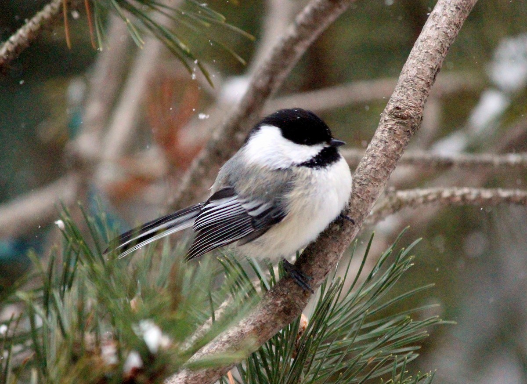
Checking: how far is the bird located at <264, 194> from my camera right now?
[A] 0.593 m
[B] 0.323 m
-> [B] 0.323 m
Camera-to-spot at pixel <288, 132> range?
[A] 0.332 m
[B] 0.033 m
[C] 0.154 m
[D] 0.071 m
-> [A] 0.332 m
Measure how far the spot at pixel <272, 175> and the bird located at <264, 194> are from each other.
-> 0.009 m
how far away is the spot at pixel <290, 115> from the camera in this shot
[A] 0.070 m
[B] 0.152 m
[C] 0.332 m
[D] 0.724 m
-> [C] 0.332 m
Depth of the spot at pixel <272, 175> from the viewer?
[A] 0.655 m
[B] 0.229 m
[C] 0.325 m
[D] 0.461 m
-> [C] 0.325 m
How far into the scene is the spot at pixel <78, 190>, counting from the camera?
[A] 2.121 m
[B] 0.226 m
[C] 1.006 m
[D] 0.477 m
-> [D] 0.477 m
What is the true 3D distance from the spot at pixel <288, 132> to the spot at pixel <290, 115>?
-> 0.007 m
